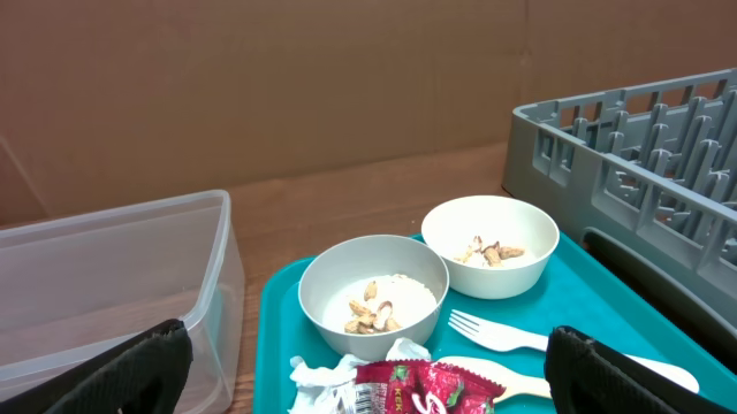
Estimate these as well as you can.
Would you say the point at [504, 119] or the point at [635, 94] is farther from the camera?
point at [504, 119]
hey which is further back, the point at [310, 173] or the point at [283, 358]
point at [310, 173]
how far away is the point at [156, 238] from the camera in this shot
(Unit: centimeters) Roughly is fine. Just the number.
36
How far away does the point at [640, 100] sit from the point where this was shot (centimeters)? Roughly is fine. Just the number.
52
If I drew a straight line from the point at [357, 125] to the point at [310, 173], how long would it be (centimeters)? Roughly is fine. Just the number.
11
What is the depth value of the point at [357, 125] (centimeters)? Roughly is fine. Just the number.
60
